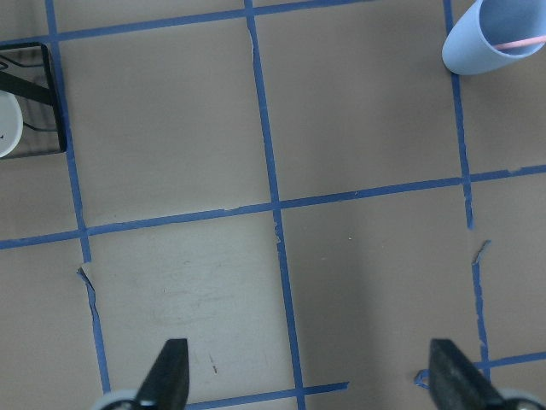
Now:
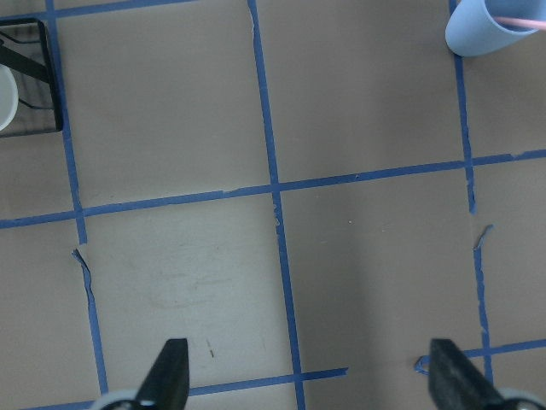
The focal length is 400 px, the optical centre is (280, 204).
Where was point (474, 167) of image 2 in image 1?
[472, 183]
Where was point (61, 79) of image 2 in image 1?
[65, 101]
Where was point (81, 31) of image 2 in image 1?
[83, 54]
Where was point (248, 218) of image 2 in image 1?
[249, 235]
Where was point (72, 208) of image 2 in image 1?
[76, 228]
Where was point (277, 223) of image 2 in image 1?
[278, 240]
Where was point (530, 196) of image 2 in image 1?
[527, 212]
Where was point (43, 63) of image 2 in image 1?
[47, 86]
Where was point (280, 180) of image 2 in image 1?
[280, 198]
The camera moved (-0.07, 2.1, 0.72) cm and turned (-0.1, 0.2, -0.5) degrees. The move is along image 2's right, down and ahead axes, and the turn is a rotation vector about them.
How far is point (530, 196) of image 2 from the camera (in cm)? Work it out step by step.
In image 1: (527, 212)
Lens distortion: small
Without the rotation = (527, 212) rotated by (0.1, -0.2, 0.5) degrees = (525, 213)
Disparity in y = 213 − 196 = 17 px
Pixels from centre = 213 − 204 = 9 px
Depth = (focal length × move down − pixels from centre × move ahead) ÷ disparity = (400 × 2.1 − 9 × 0.72) ÷ 17 = (840 − 6.48) ÷ 17 = 833.52 ÷ 17 = 49.0 cm
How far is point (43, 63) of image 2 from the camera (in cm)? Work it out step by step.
In image 1: (47, 86)
Lens distortion: small
Without the rotation = (47, 86) rotated by (0.1, -0.2, 0.5) degrees = (46, 83)
Disparity in y = 83 − 63 = 20 px
Pixels from centre = 83 − 204 = -121 px
Depth = (focal length × move down − pixels from centre × move ahead) ÷ disparity = (400 × 2.1 − (-121) × 0.72) ÷ 20 = (840 − (-87.12)) ÷ 20 = 927.12 ÷ 20 = 46.4 cm
